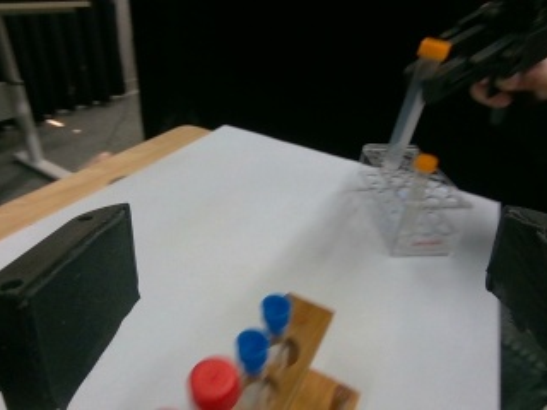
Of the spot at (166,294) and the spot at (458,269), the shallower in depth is the spot at (166,294).
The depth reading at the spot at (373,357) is 319 mm.
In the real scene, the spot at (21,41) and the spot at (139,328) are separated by 2235 mm, point to point.
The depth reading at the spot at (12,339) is 56 mm.
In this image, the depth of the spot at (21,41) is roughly 1943 mm.
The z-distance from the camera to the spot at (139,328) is 325 mm.
